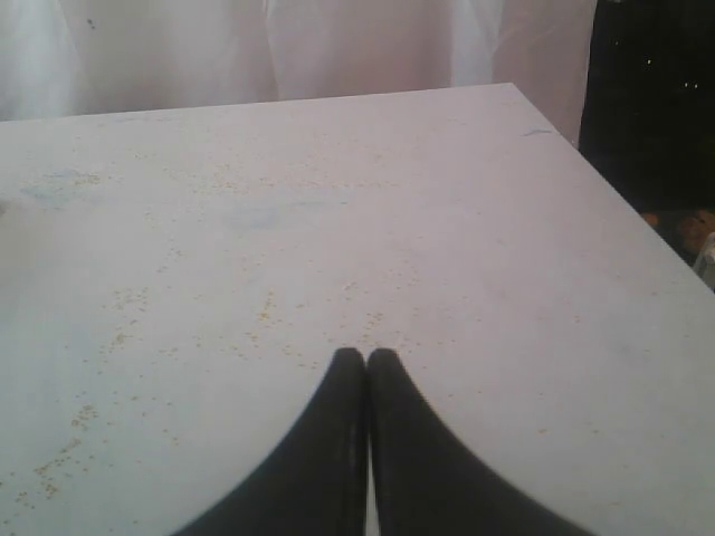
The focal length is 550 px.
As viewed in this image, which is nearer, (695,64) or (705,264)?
(705,264)

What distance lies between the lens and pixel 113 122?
0.668 m

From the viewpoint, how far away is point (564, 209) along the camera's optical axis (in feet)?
1.484

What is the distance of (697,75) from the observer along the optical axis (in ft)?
3.815

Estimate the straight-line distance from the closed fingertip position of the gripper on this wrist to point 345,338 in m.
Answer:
0.229

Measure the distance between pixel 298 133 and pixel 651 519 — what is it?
18.93 inches

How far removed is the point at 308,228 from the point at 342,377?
1.165 feet

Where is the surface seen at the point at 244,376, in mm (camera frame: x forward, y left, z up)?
(327, 66, -78)

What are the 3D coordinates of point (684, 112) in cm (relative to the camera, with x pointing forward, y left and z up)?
(120.4, -71.0, 28.7)

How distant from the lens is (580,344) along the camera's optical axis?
33.1 cm

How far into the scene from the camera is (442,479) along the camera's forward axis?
0.227 ft

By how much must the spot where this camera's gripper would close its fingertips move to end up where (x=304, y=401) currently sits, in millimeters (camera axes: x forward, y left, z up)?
(190, 31, -54)

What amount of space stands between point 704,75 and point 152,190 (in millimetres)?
1162

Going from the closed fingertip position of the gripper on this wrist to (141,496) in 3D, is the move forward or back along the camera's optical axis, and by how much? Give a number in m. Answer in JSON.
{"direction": "forward", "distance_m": 0.149}

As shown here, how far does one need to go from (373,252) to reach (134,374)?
0.185m

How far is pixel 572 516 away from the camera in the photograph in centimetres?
24.9

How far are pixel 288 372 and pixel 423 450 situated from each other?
0.855 feet

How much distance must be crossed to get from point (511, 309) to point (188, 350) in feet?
0.683

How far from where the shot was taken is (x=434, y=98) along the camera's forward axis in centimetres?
66.9

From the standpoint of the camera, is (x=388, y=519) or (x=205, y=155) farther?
(x=205, y=155)

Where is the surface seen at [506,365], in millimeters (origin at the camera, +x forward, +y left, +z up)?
(321, -87, -70)

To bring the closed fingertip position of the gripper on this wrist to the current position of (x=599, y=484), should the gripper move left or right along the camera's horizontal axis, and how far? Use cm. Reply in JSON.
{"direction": "right", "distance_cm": 11.2}

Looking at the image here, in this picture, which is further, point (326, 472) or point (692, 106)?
point (692, 106)

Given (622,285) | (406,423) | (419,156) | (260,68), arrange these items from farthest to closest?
(260,68) > (419,156) > (622,285) > (406,423)

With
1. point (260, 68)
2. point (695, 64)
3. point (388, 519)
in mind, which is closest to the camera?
point (388, 519)

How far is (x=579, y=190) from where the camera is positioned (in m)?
0.476

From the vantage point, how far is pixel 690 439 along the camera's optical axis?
27.6 centimetres
